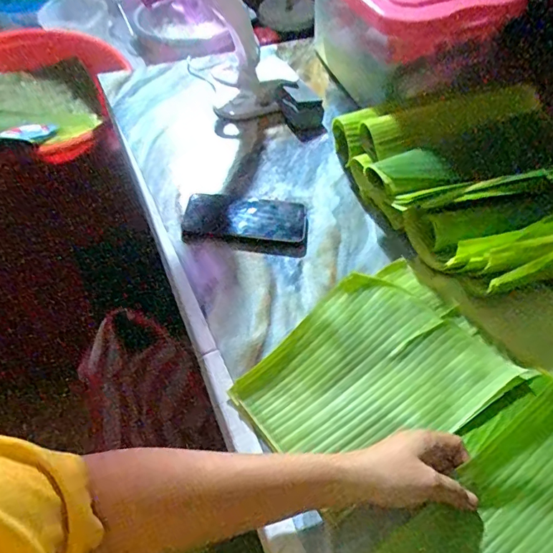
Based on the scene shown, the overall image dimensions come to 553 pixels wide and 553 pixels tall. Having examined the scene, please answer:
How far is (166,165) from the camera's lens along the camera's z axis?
0.715m

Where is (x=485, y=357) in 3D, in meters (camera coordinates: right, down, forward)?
(0.235, 0.091, 0.539)

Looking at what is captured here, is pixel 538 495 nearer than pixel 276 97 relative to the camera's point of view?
Yes

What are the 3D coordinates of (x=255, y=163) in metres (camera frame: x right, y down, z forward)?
(-0.032, -0.170, 0.724)

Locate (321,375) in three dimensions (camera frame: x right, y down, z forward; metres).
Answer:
(0.048, 0.105, 0.505)

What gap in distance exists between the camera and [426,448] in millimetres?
418

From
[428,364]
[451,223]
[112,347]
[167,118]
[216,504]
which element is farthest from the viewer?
[112,347]

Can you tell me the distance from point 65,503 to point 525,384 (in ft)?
1.482

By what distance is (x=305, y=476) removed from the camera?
0.388m

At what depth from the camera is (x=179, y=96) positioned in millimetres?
803

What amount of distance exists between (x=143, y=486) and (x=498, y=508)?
0.308 meters

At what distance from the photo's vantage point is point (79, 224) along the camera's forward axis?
0.958 meters

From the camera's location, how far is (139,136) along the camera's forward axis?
0.741m

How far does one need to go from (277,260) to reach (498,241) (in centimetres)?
26.5

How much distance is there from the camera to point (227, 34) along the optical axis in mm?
870

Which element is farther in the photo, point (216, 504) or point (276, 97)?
point (276, 97)

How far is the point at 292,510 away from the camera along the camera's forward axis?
392mm

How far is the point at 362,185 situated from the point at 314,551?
1.500 feet

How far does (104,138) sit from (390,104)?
49.9 centimetres

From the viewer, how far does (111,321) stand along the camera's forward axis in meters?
0.941

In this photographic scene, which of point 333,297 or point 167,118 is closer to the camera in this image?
point 333,297

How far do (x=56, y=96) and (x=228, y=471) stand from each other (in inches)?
37.73

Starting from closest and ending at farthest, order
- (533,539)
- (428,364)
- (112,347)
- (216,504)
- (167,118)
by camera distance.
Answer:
(216,504) < (533,539) < (428,364) < (167,118) < (112,347)
